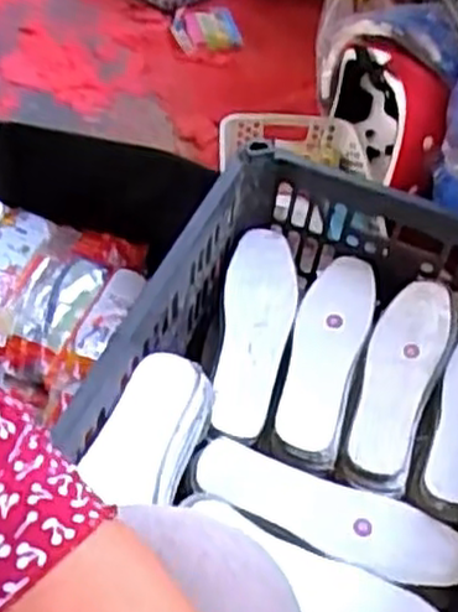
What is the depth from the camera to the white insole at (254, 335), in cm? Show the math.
Opposite edges: (269, 229), (243, 442)
Actual size parallel to the image plane ≈ 20.5 cm
Size in the image = sqrt((269 - 243)^2 + (442 - 229)^2) = 215 px
Focal length ≈ 870 px
Depth = focal length * actual size / size in the image = 870 * 20.5 / 215 = 83.0 cm
